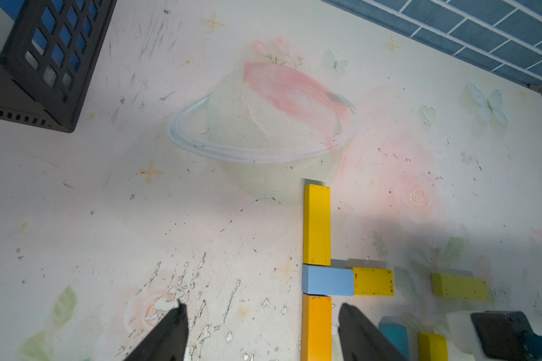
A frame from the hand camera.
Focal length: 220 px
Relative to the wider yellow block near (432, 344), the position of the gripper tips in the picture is higher.
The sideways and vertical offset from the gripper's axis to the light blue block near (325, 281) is 7.1 centimetres to the right and 11.8 centimetres down.
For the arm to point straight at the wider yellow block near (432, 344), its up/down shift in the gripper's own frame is 20.1 centimetres down.
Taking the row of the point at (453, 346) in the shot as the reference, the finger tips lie above it.
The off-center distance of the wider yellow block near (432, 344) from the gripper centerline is 21.0 centimetres to the right.
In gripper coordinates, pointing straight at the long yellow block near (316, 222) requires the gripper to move down.
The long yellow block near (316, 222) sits 18.1 centimetres from the gripper's fingertips.
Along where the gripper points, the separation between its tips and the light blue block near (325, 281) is 11.5 centimetres.
